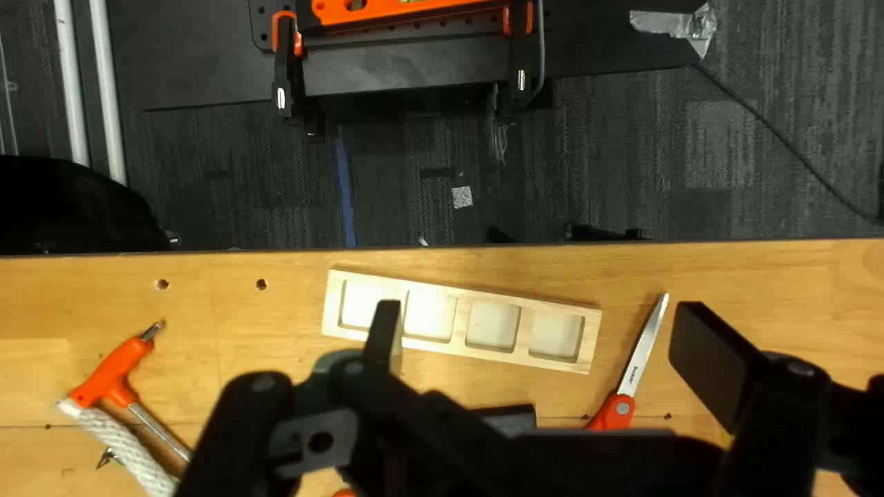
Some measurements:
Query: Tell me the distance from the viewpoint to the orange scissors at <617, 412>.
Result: Approximately 40.9 centimetres.
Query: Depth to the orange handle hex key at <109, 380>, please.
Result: Approximately 40.6 centimetres.
